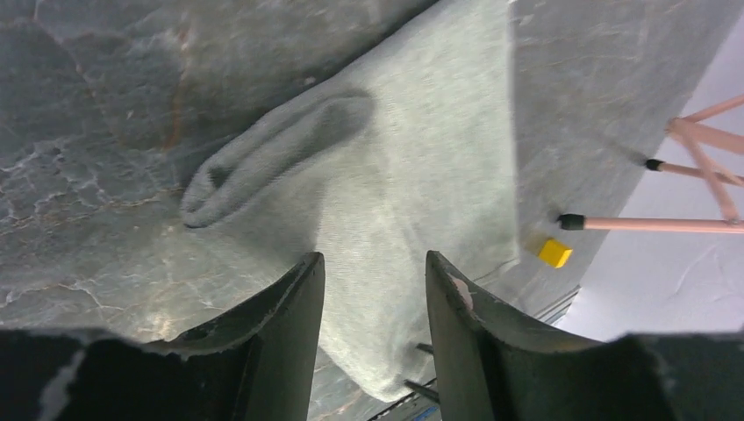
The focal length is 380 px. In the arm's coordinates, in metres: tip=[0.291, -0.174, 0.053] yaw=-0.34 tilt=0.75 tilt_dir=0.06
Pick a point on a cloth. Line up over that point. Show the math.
Cloth: at (365, 177)
Where the gripper would land: (317, 215)
Offset right in the image ≈ 0.027 m
Offset up in the image ≈ 0.011 m
Image right, in the arm's axes = (cos(yaw), sin(yaw)) = (cos(-0.34), sin(-0.34)) = (0.943, -0.333)
Image up, in the arm's axes = (-sin(yaw), cos(yaw)) = (0.333, 0.943)
Move = offset right × image right + offset up × image up = 0.027 × (0.943, -0.333) + 0.011 × (0.333, 0.943) = (0.029, 0.001) m
Target = tip + move = (0.291, -0.174) + (0.029, 0.001) = (0.320, -0.173) m
Distance to move = √(0.029² + 0.001²) = 0.029 m
Lined up before the move (within 0.02 m)? 0.029 ≥ 0.02, so no
